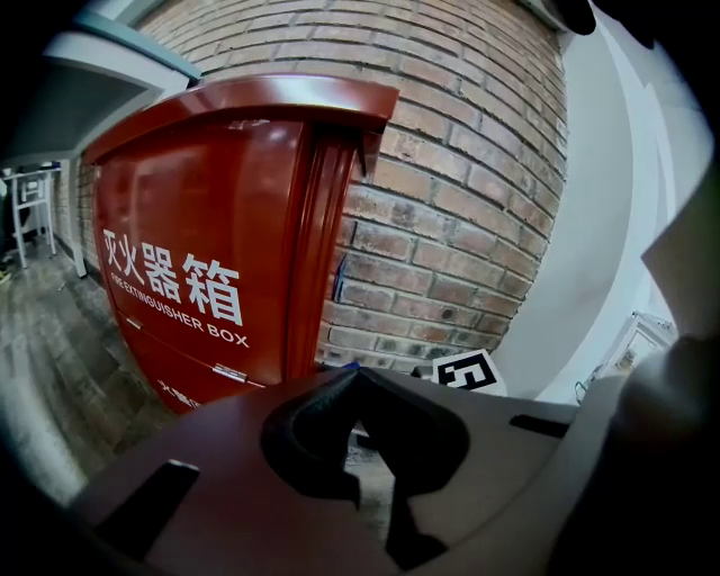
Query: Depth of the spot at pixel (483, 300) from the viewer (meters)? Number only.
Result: 0.364
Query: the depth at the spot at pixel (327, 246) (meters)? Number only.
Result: 0.087
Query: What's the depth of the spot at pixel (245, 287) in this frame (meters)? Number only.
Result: 0.087
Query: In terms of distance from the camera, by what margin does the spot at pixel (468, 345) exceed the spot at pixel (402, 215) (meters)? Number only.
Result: 0.132
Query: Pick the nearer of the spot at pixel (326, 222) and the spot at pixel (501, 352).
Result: spot at pixel (326, 222)
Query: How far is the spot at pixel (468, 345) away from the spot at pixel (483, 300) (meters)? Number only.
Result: 0.146
